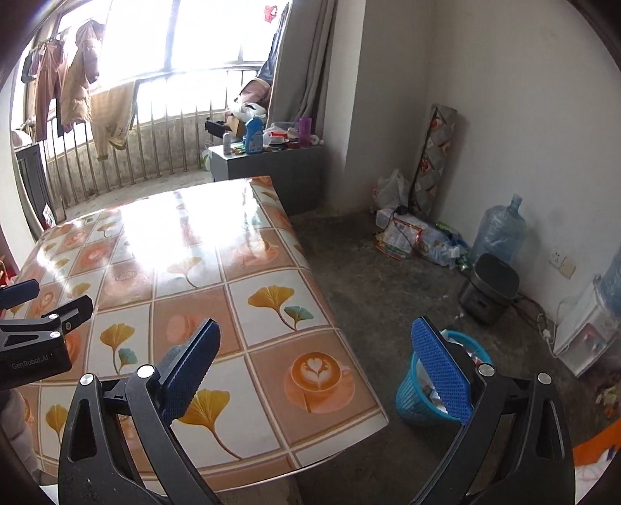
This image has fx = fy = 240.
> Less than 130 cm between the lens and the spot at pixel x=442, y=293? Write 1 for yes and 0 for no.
1
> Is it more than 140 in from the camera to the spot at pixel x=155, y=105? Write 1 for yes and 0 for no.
0
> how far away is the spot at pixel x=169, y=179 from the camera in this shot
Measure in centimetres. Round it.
It's about 185 cm away.
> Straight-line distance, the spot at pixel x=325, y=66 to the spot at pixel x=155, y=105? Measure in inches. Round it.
63 in
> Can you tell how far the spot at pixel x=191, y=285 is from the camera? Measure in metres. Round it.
I'd estimate 0.26 m.
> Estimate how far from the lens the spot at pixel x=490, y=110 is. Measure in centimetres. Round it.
It's roughly 89 cm from the lens.
